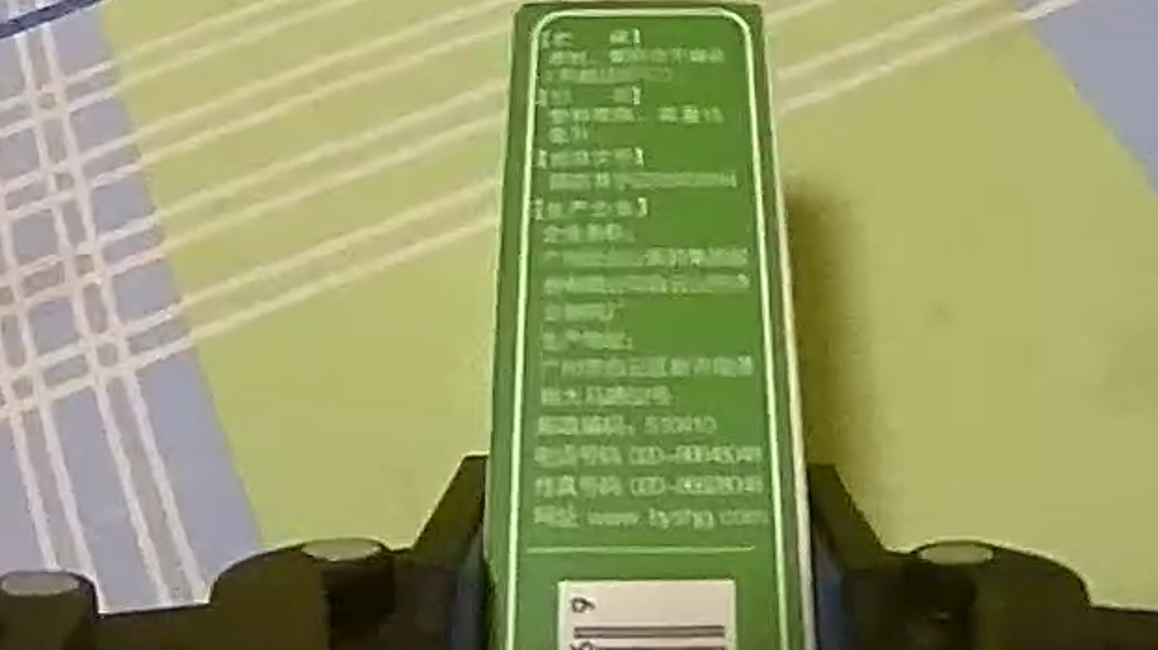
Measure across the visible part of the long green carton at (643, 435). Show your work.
Real size ≈ 2.9 cm
Endpoints: (490, 437), (804, 433)
Apparent size = √((804 − 490)² + (437 − 433)²) = 314 px
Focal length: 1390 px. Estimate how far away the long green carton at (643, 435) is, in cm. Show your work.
Depth = focal length × real size / apparent size = 1390 × 2.9 / 314 = 12.8 cm
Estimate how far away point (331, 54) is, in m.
0.229
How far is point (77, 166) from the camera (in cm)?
21.6
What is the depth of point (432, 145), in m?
0.219
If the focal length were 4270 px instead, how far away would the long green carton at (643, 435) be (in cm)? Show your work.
Depth = focal length × real size / apparent size = 4270 × 2.9 / 314 = 39.4 cm
